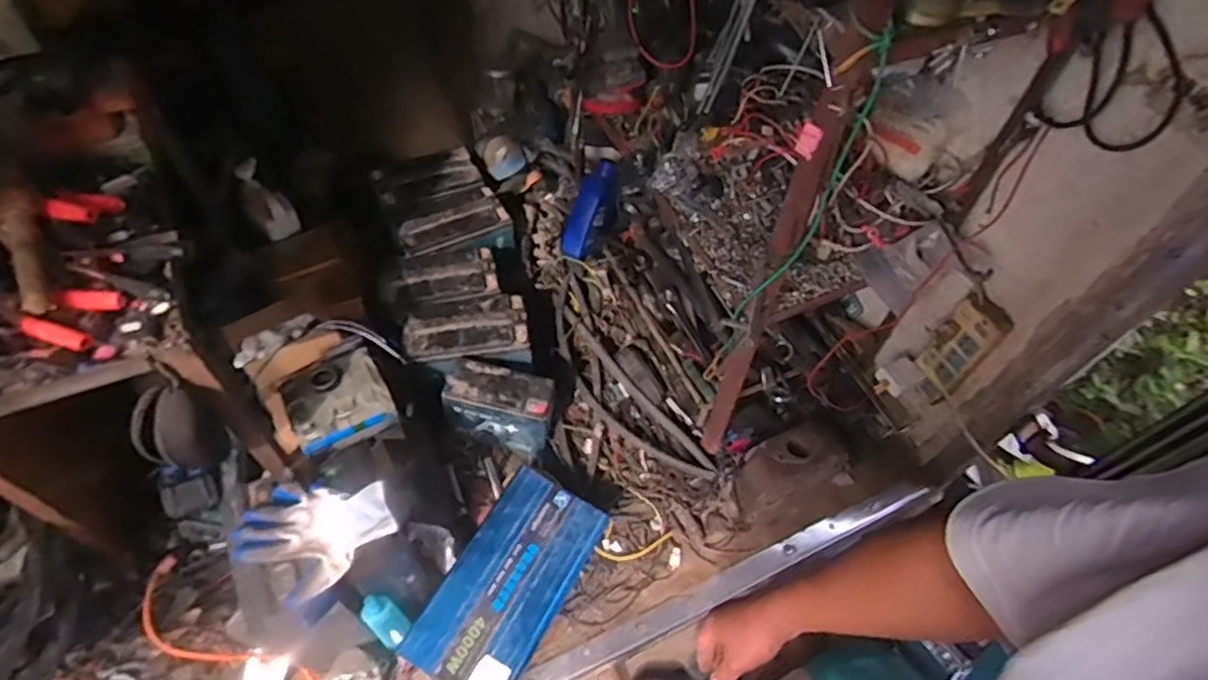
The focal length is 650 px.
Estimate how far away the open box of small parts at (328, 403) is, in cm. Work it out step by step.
Endpoints: (290, 426), (387, 385)
Physical size ≈ 15.7 cm
Size in the image = √((387 − 290)² + (426 − 385)²) = 105 px
Depth = focal length × physical size ÷ size in the image = 650 × 15.7 ÷ 105 = 97.2 cm
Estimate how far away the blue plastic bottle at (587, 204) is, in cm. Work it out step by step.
Endpoints: (612, 160), (575, 260)
Physical size ≈ 22.7 cm
Size in the image = √((612 − 575)² + (260 − 160)²) = 107 px
Depth = focal length × physical size ÷ size in the image = 650 × 22.7 ÷ 107 = 137.9 cm
